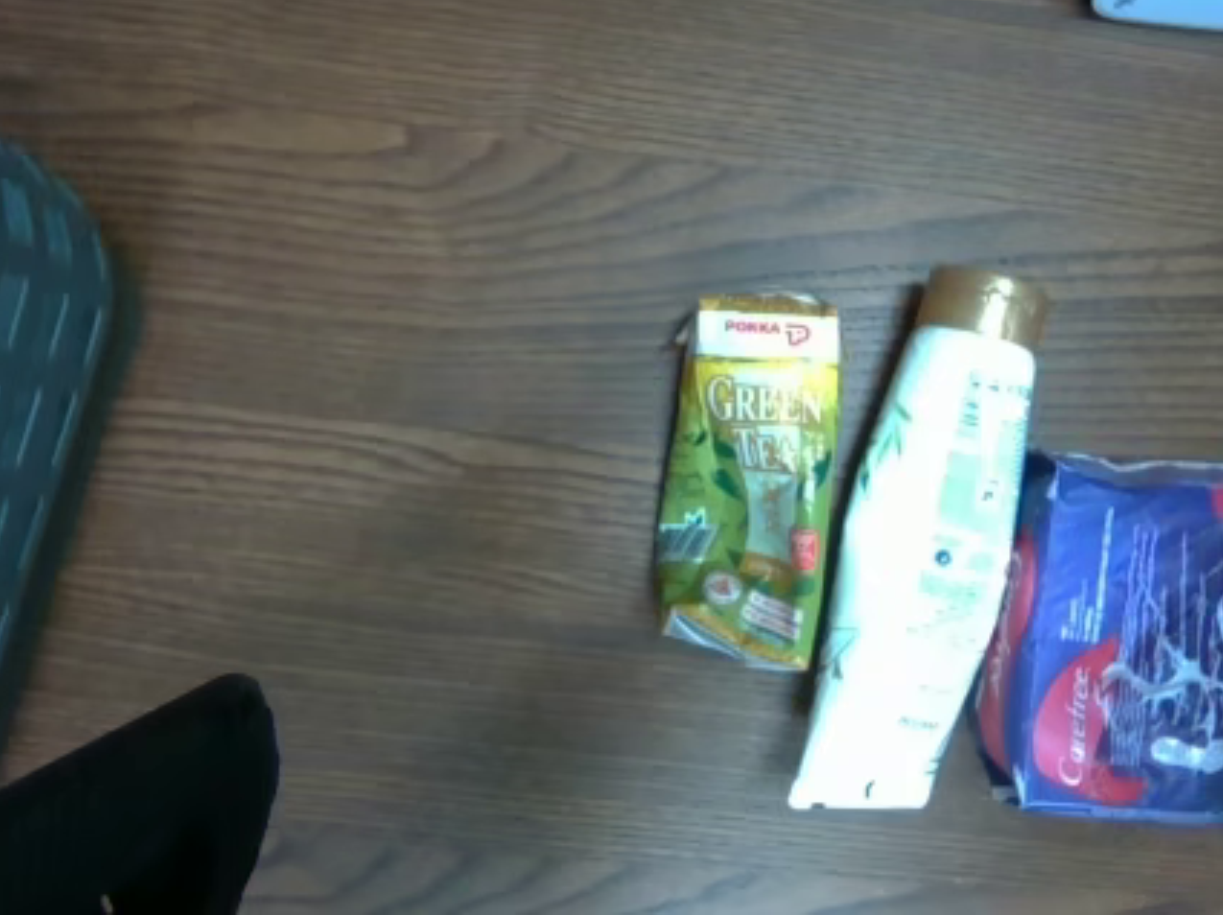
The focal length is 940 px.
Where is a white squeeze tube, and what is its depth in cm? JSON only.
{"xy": [928, 530], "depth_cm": 35.0}
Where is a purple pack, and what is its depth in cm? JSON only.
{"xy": [1169, 574], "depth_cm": 33.5}
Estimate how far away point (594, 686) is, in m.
0.371
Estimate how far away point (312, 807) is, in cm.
35.8
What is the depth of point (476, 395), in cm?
37.6
